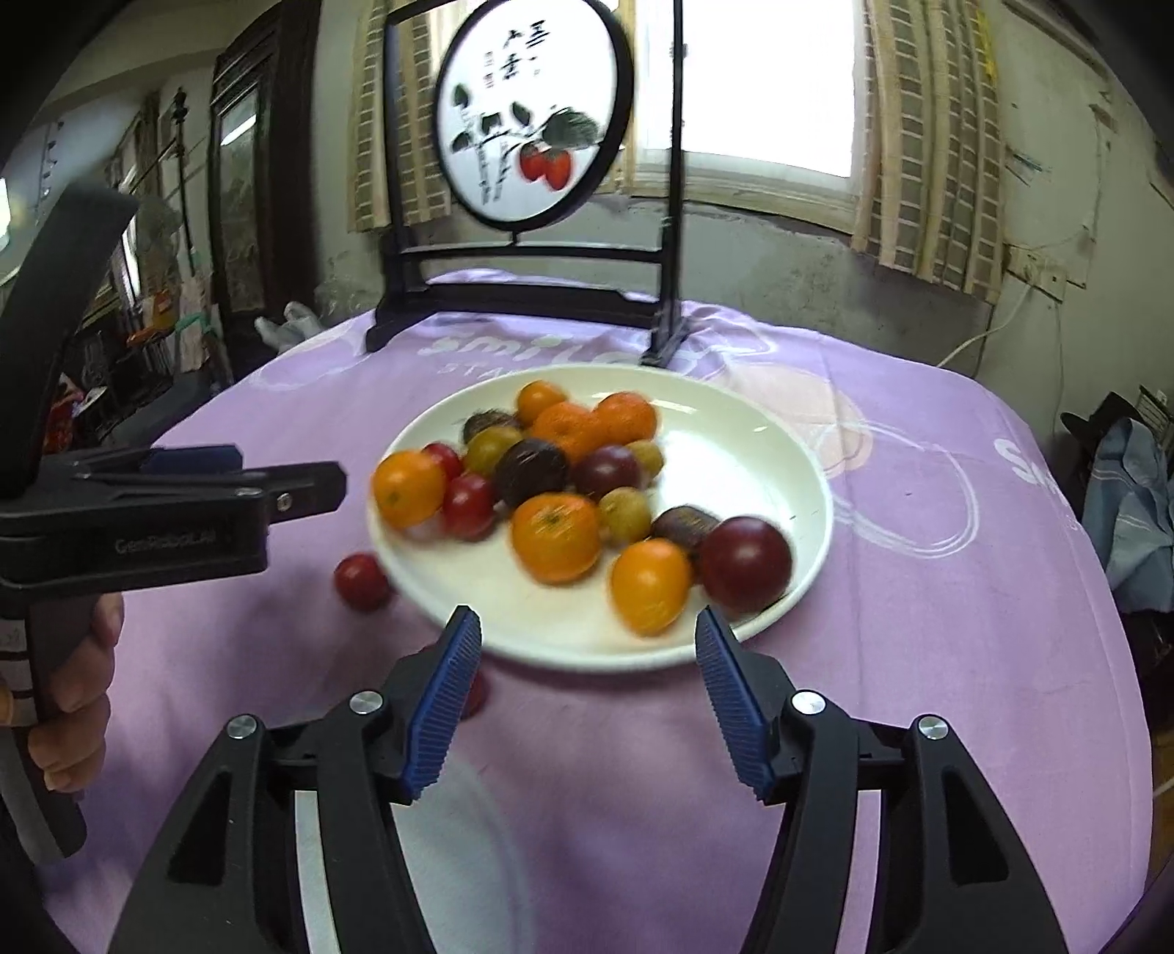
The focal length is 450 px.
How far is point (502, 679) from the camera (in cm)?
18.0
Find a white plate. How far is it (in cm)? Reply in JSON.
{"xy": [756, 441], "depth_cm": 28.5}
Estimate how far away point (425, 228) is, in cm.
108.1
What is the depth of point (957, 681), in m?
0.157
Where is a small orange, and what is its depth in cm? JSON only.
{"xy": [650, 585], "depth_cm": 17.6}
